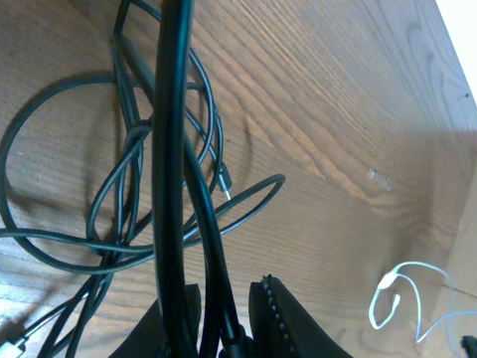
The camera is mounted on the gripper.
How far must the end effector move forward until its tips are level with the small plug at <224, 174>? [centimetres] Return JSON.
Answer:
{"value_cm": 17.9}
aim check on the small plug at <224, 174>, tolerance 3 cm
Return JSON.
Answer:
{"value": false}
